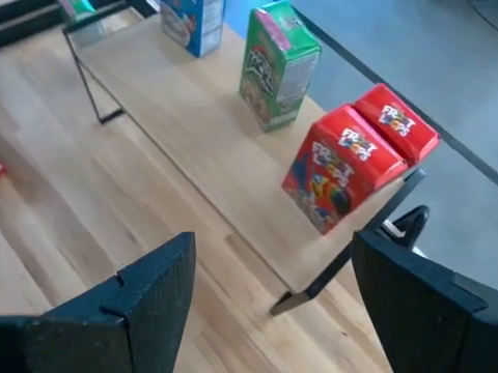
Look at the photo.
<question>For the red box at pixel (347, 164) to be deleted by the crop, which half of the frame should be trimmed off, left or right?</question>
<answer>right</answer>
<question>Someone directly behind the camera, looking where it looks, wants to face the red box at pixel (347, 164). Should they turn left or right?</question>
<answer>right</answer>
